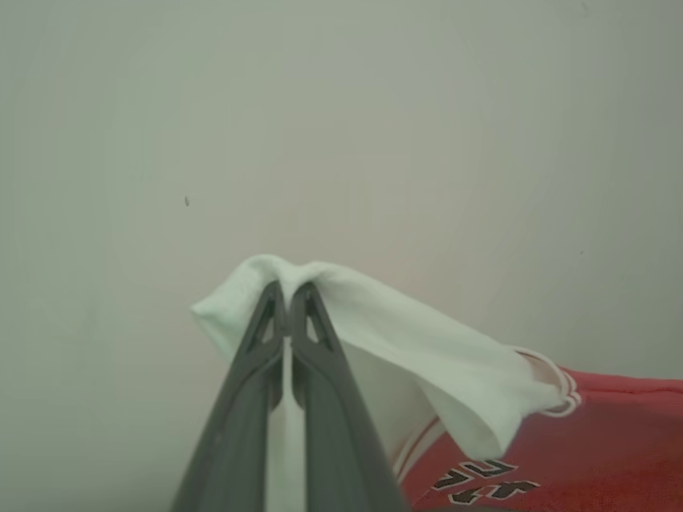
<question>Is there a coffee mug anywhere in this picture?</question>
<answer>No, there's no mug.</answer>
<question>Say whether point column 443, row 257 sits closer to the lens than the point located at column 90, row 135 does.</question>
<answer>No.</answer>
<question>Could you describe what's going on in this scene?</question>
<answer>A dark two-fingered gripper is holding a piece of white cloth against a plain, pale greyish-green background. At the lower right is red fabric with white trim and dark, white-outlined lettering or markings, and it seems to be joined to the white part. The background is mostly empty apart from a few tiny dark specks.</answer>
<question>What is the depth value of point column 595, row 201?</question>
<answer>62.0 cm.</answer>
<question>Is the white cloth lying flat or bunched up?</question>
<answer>It is pinched and bunched up where the gripper's fingers hold it.</answer>
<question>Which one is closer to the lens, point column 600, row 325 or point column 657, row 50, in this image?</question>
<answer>Point column 657, row 50.</answer>
